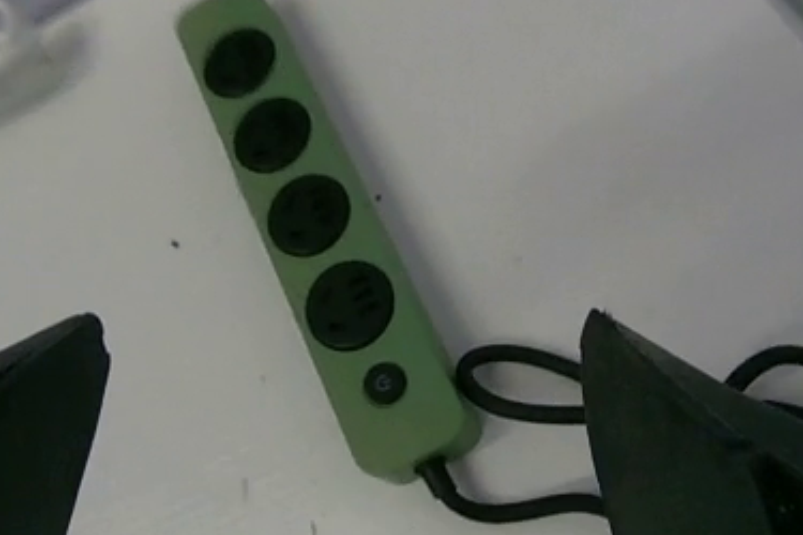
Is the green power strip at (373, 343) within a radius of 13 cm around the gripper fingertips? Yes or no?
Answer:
no
